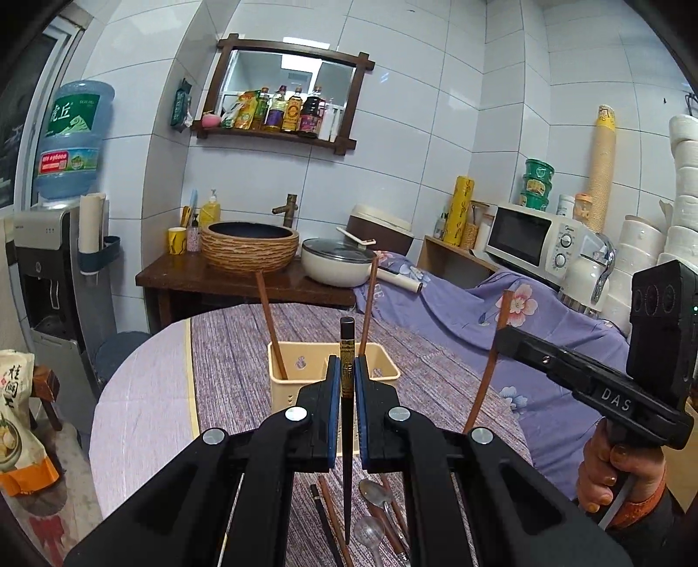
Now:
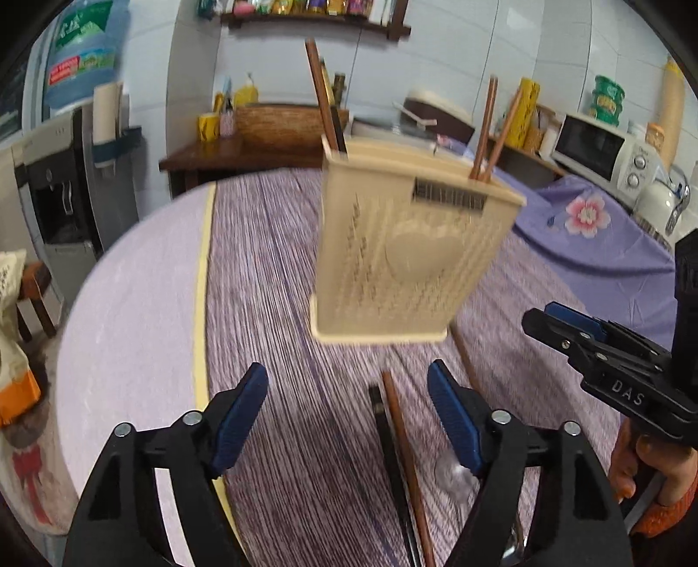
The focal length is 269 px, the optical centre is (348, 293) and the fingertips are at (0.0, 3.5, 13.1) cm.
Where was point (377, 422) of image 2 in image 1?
[316, 505]
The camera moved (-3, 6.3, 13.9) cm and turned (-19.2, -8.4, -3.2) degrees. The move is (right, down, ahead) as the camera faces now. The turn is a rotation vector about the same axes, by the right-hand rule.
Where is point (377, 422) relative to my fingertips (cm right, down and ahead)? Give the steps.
Same point in image 1: (316, 505)
Lens distortion: too large to triangulate
Depth by eye ≈ 18.1 cm
Right of the camera ≈ 2.1 cm
Down from the camera ≈ 9.6 cm
From the fingertips = (right, down, depth) − fingertips = (2.1, 9.6, 18.1) − (0.0, 3.5, 13.1) = (2.1, 6.1, 5.0) cm
Is that point where the fingertips would close? no
